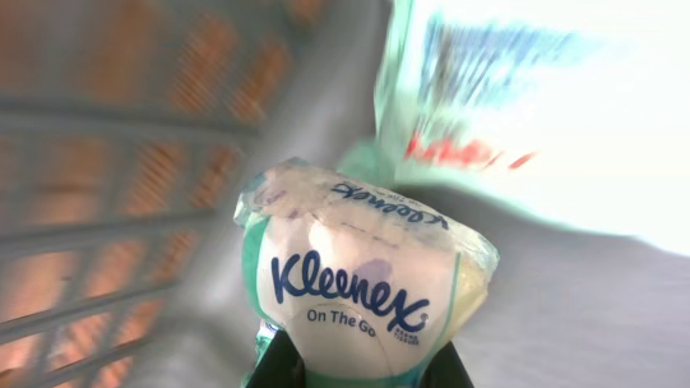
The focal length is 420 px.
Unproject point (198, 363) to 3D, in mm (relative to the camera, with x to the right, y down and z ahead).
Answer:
(-65, 74, 180)

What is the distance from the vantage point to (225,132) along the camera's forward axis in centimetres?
12.7

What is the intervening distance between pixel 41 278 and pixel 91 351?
5.2cm

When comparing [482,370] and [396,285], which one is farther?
[482,370]

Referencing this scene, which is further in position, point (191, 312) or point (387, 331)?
point (191, 312)

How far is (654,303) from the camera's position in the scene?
106mm

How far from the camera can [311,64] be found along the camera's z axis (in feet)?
0.42

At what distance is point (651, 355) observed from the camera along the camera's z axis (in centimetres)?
10.8

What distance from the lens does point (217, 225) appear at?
0.15 m

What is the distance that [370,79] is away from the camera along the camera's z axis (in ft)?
0.41

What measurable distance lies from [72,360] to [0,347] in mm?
33

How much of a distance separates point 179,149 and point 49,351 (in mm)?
81

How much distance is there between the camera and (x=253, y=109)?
130mm

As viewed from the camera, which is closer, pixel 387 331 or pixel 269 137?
pixel 387 331

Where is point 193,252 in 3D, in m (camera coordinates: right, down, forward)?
(-0.057, 0.022, 0.155)

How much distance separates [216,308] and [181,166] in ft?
0.24

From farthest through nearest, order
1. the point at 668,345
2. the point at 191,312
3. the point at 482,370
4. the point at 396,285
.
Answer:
the point at 191,312 > the point at 482,370 > the point at 668,345 > the point at 396,285

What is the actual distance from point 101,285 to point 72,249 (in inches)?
0.89

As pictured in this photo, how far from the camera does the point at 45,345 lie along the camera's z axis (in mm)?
129

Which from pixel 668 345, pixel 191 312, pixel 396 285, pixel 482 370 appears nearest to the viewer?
pixel 396 285

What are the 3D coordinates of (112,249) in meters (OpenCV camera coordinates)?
(-0.071, 0.017, 0.124)

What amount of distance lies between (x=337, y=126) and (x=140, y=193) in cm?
6.2

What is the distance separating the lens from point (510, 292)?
120 millimetres
